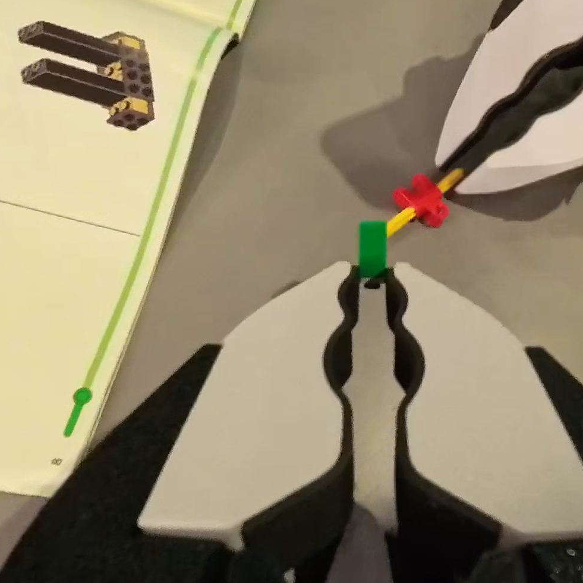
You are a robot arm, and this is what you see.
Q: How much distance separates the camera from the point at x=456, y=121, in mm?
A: 192 mm
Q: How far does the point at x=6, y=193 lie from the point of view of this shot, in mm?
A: 178 mm
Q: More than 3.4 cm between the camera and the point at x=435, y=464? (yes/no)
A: yes
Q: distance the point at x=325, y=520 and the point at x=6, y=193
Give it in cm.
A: 15.9 cm
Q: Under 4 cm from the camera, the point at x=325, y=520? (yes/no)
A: no
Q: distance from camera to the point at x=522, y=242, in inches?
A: 7.8 in
